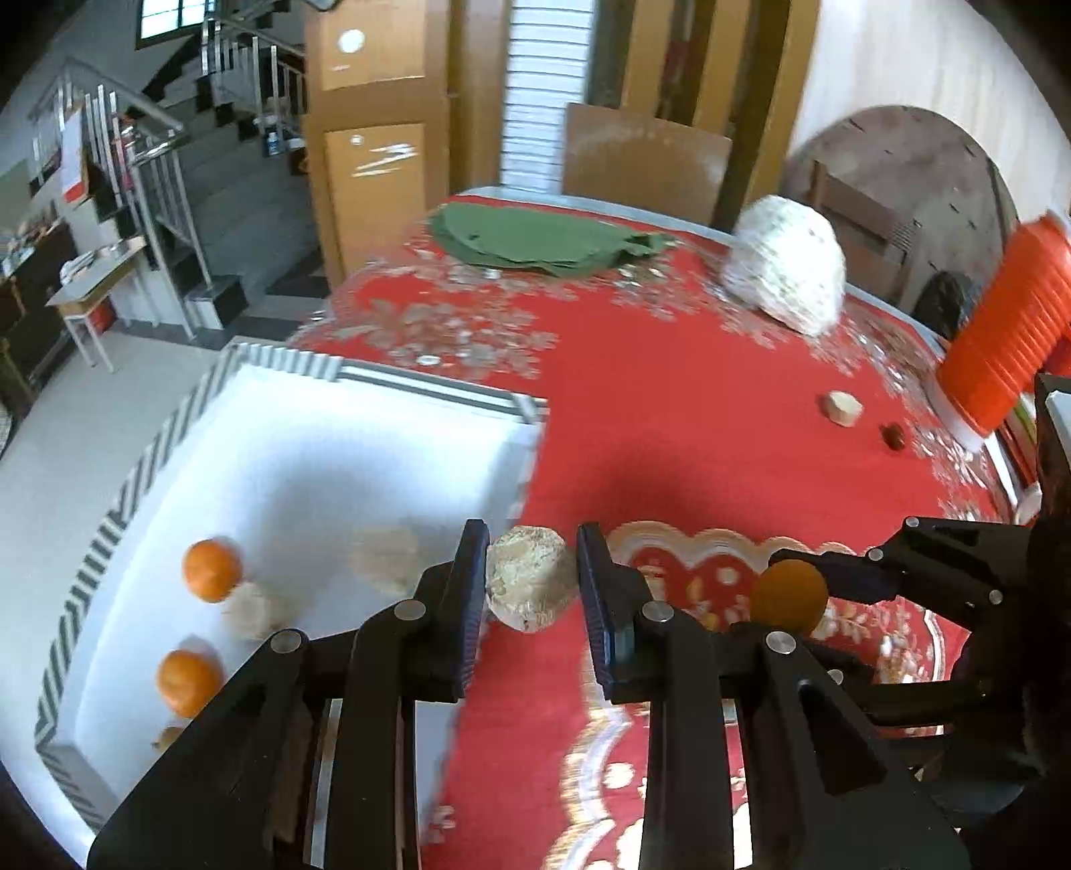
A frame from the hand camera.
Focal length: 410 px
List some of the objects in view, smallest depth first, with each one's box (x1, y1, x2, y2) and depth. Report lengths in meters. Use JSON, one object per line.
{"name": "white textured ball", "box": [487, 526, 578, 632], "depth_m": 0.110}
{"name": "white textured ball", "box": [222, 582, 285, 640], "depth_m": 0.142}
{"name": "white textured ball", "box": [351, 526, 426, 598], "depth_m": 0.166}
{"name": "small beige block", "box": [823, 391, 863, 427], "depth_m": 0.272}
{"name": "white textured ball", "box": [722, 195, 845, 337], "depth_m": 0.330}
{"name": "green cloth", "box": [429, 202, 671, 277], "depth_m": 0.379}
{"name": "brown wooden chair", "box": [562, 104, 732, 226], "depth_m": 0.781}

